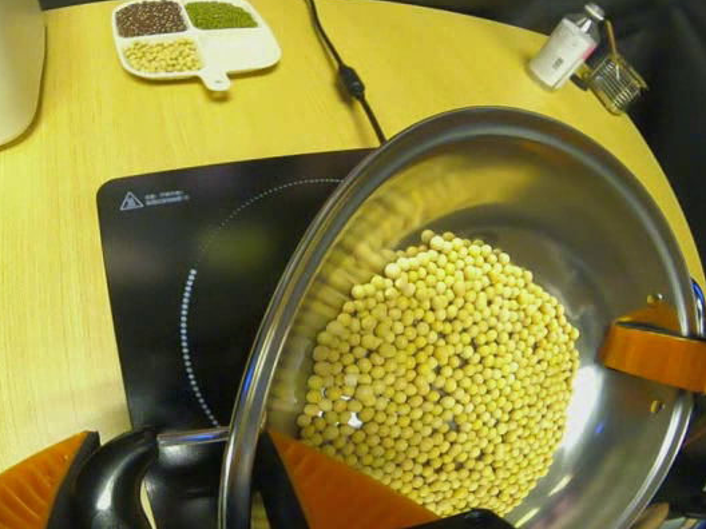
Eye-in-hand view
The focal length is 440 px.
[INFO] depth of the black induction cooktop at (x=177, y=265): 21 centimeters
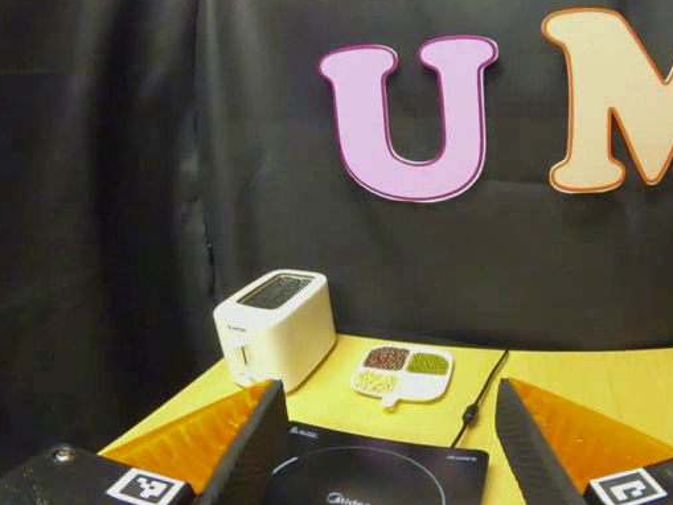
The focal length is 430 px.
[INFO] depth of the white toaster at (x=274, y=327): 60 centimeters
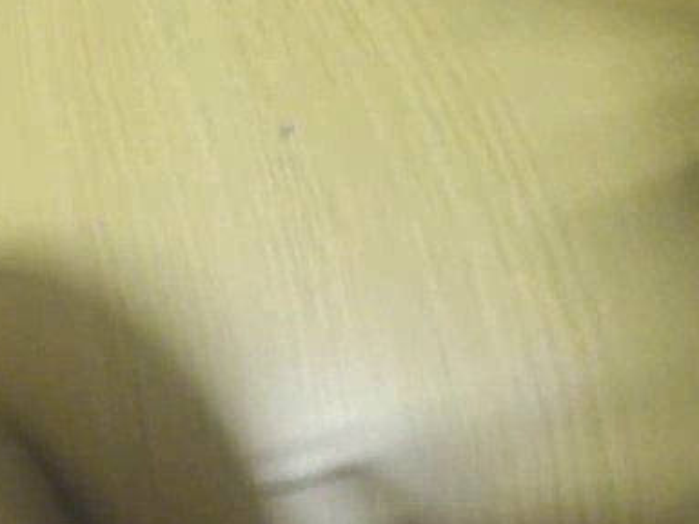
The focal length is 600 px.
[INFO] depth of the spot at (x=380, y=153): 16 centimeters
